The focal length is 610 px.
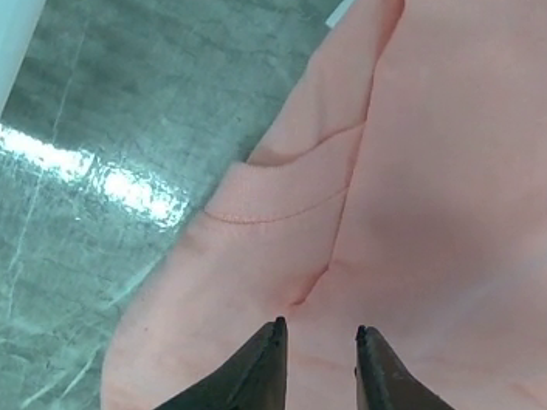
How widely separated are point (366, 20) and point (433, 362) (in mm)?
130

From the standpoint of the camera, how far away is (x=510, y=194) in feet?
0.689

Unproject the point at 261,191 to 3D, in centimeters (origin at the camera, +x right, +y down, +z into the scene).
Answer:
(-0.4, -0.4, 21.2)

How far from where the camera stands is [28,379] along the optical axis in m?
0.236

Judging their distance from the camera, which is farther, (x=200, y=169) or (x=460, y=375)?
(x=460, y=375)

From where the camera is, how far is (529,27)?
19.6 centimetres

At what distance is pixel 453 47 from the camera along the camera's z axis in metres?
0.198

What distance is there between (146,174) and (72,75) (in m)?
0.037

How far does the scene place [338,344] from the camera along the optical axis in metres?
0.230

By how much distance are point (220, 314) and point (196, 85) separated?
0.082 meters

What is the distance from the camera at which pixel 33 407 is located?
0.239 metres

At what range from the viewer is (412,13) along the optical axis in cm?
19.5

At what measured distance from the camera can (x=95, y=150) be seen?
209 mm

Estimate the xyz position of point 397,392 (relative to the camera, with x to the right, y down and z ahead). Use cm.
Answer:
(2.0, 3.1, 9.5)

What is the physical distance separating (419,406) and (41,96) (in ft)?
0.533

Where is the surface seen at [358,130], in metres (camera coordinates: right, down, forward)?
(0.029, -0.025, 0.206)

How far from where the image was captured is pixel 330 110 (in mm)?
204

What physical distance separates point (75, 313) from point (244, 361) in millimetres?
130

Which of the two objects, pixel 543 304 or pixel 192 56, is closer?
pixel 192 56

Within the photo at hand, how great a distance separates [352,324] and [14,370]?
0.421 feet
